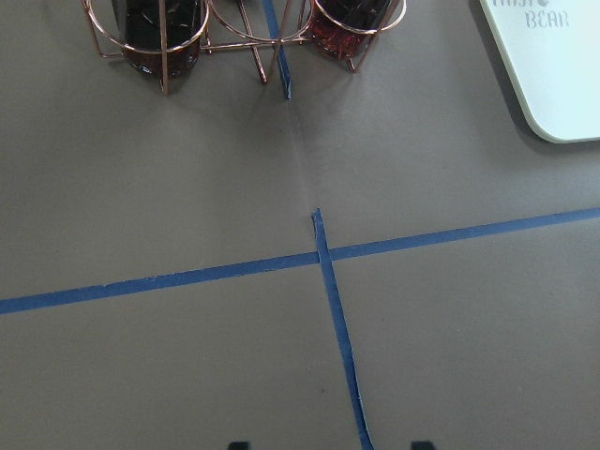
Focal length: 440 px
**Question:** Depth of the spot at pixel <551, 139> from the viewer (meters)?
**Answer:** Approximately 0.435m

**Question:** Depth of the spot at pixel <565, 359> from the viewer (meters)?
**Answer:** Approximately 0.372m

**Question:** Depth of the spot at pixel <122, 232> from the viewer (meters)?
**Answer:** Approximately 0.324m

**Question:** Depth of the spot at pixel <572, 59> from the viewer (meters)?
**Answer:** Approximately 0.477m

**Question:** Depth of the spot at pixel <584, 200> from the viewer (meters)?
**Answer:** Approximately 0.429m

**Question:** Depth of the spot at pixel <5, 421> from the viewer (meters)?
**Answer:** Approximately 0.274m

